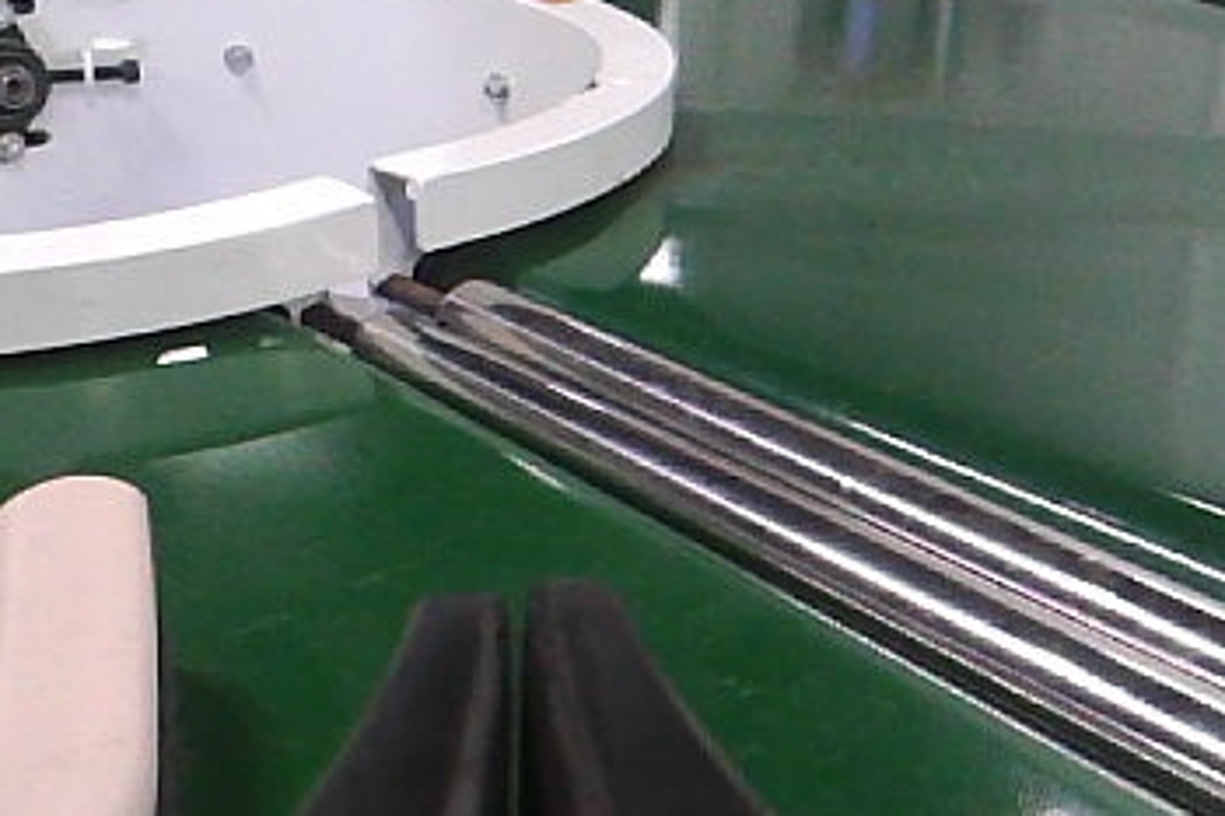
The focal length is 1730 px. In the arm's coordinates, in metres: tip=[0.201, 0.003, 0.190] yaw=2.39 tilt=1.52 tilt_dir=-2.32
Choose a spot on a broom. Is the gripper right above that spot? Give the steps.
Broom: pixel (68, 730)
Where the gripper would land: below the picture
Gap right in the picture ≈ -0.076 m
Gap up in the picture ≈ 0.163 m
Picture right, in the arm's axes = (cos(yaw), sin(yaw)) = (cos(2.39), sin(2.39)) = (-0.731, 0.683)
Picture up, in the arm's axes = (-sin(yaw), cos(yaw)) = (-0.683, -0.731)
Move = gap right * picture right + gap up * picture up = -0.076 * (-0.731, 0.683) + 0.163 * (-0.683, -0.731) = (-0.056, -0.171) m
Goal = tip + move = (0.201, 0.003) + (-0.056, -0.171) = (0.145, -0.168) m
Length of the move = sqrt((-0.056)^2 + (-0.171)^2) = 0.180 m
Lined up (within 0.02 m)? 0.180 >= 0.02, so no
